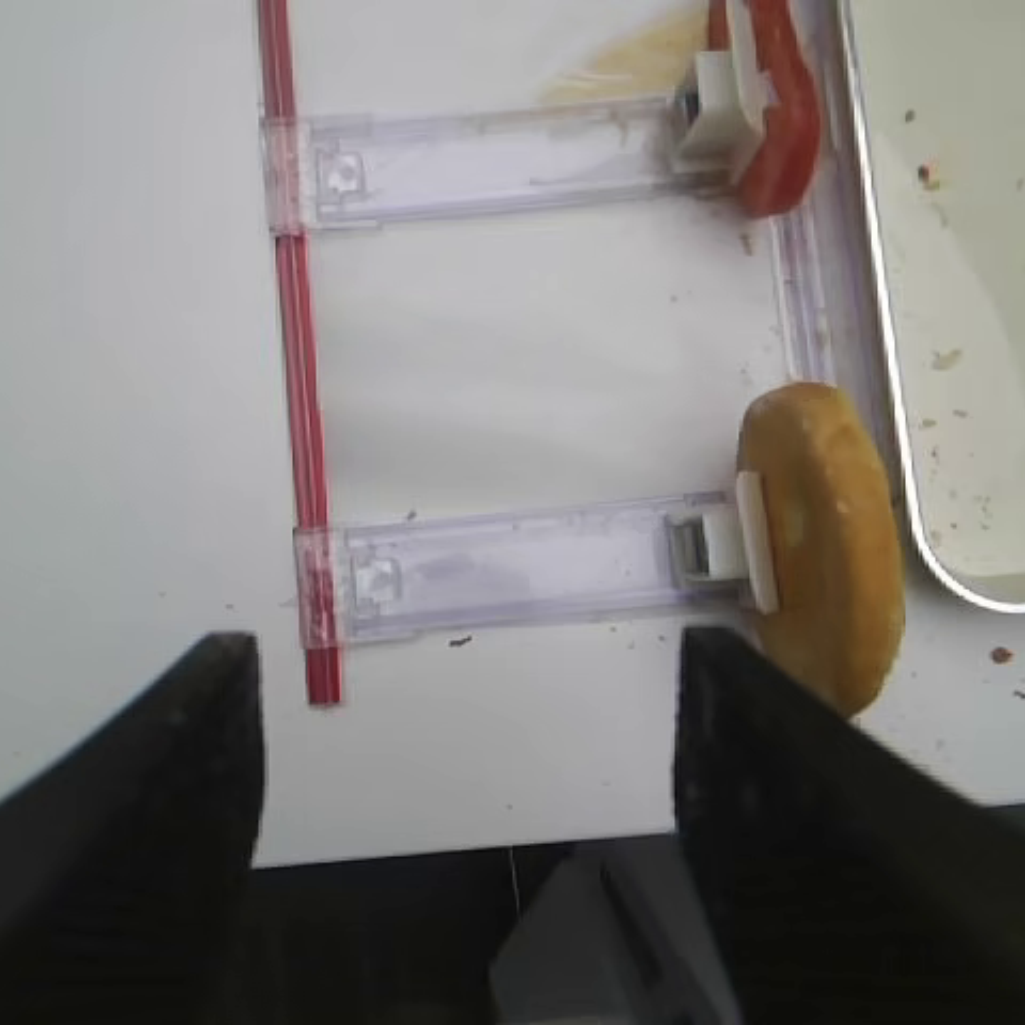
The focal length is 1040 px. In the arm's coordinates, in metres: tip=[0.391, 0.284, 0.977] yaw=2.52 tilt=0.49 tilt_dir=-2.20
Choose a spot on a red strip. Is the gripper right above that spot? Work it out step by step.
Red strip: at (329, 660)
Spot straight below the gripper: (459, 625)
Gap right in the image ≈ -0.042 m
Gap up in the image ≈ -0.010 m
Image right, in the arm's axes = (cos(yaw), sin(yaw)) = (cos(2.52), sin(2.52)) = (-0.813, 0.582)
Image up, in the arm's axes = (-sin(yaw), cos(yaw)) = (-0.582, -0.813)
Move = gap right * image right + gap up * image up = -0.042 * (-0.813, 0.582) + (-0.010) * (-0.582, -0.813) = (0.040, -0.016) m
Target = tip + move = (0.391, 0.284) + (0.040, -0.016) = (0.431, 0.268) m
Distance to move = sqrt(0.040^2 + (-0.016)^2) = 0.043 m
Lined up (within 0.02 m)? 0.043 >= 0.02, so no
